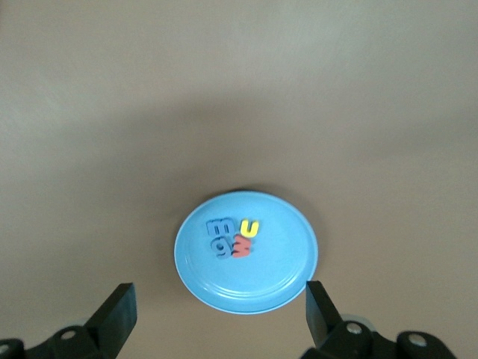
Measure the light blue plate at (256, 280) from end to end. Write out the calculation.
True size ≈ 19.4 cm
Edge pixels: (174, 252), (317, 252)
Size in pixels = 317 - 174 = 143 px
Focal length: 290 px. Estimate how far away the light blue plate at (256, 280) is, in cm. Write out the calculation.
Depth = focal length * true size / size in pixels = 290 * 19.4 / 143 = 39.3 cm
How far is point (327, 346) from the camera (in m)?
0.094
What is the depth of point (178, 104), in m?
0.349
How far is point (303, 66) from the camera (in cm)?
32.9
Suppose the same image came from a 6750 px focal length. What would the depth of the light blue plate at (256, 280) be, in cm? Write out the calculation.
Depth = focal length * true size / size in pixels = 6750 * 19.4 / 143 = 915.7 cm
